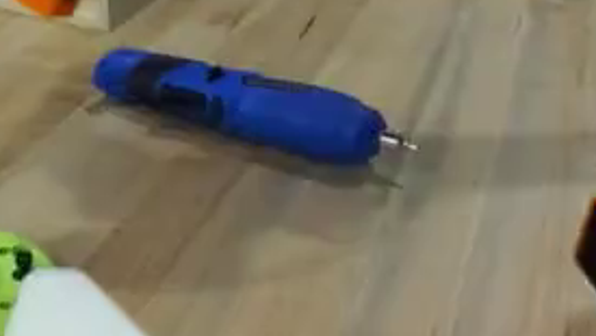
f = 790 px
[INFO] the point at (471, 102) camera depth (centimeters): 60.6
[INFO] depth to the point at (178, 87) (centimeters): 52.3
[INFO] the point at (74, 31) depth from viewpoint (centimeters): 65.4
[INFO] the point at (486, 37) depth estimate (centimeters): 71.0
